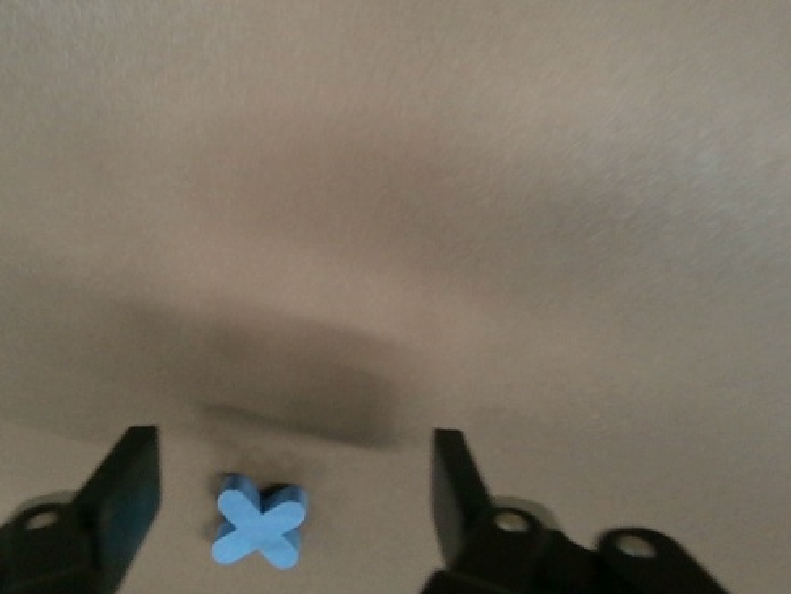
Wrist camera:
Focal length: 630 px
Operator: Operator question: is the small blue x-shaped letter @ (258, 525) to the gripper's left in this view? Reply YES or NO.
Robot: YES
Operator: Up or down relative to the camera picture to get the arm pointing at the small blue x-shaped letter @ (258, 525)?
Robot: Down
